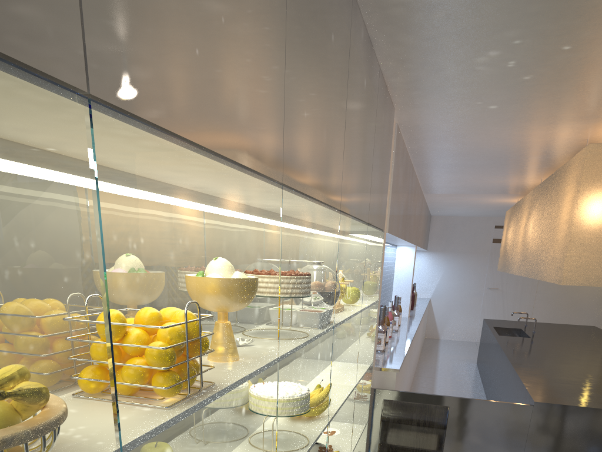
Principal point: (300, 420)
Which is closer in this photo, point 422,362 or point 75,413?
point 75,413

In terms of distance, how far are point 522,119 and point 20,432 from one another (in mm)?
1741

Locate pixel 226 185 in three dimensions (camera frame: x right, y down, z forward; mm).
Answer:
(-69, -215, 443)

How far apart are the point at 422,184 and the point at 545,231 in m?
1.09

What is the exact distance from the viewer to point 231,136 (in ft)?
1.45

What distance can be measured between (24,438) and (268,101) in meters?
0.45

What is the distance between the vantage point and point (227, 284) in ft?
1.54

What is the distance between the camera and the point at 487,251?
4.84 meters

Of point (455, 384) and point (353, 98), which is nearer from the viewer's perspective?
point (353, 98)

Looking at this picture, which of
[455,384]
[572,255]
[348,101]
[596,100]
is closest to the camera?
[348,101]

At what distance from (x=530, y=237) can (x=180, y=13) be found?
2.38 m

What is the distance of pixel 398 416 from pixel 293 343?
79cm

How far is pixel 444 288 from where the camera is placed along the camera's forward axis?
5.06 metres

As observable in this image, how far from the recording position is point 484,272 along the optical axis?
4909mm

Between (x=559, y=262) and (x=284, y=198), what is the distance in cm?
144

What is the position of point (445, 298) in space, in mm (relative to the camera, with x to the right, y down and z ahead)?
(1518, -1282, 5087)

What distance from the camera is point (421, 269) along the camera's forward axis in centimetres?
506

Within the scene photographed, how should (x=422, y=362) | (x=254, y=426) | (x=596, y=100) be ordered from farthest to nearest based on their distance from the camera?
(x=422, y=362) → (x=596, y=100) → (x=254, y=426)

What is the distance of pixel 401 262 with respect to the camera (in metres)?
3.29

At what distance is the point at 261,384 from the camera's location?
0.60 m

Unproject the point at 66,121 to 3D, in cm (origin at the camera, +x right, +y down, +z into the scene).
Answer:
(-12, -16, 26)

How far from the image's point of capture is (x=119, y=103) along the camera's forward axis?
0.96 feet

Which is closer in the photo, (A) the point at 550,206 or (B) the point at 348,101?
(B) the point at 348,101
